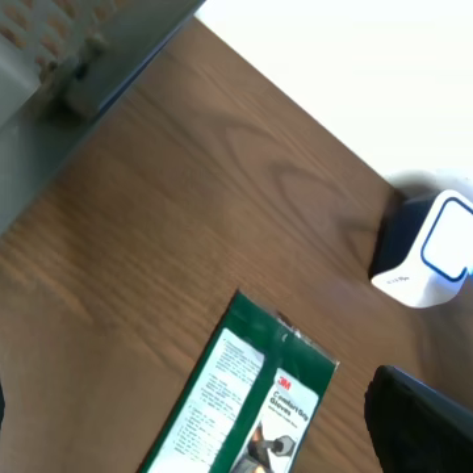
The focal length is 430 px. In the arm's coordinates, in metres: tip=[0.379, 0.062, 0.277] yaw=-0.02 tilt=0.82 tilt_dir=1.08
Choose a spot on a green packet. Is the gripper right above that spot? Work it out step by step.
Green packet: pixel (246, 405)
Spot straight below the gripper: (29, 358)
Offset right in the image ~ 0.198 m
Offset up in the image ~ -0.041 m
Image right, in the arm's axes = (cos(yaw), sin(yaw)) = (cos(-0.02), sin(-0.02)) = (1.000, -0.020)
Image up, in the arm's axes = (-sin(yaw), cos(yaw)) = (0.020, 1.000)
Move = offset right * image right + offset up * image up = 0.198 * (1.000, -0.020) + (-0.041) * (0.020, 1.000) = (0.197, -0.045) m
Target = tip + move = (0.379, 0.062) + (0.197, -0.045) = (0.576, 0.017) m
Length of the move = sqrt(0.197**2 + (-0.045)**2) = 0.202 m
Lined up (within 0.02 m)? 0.202 >= 0.02, so no
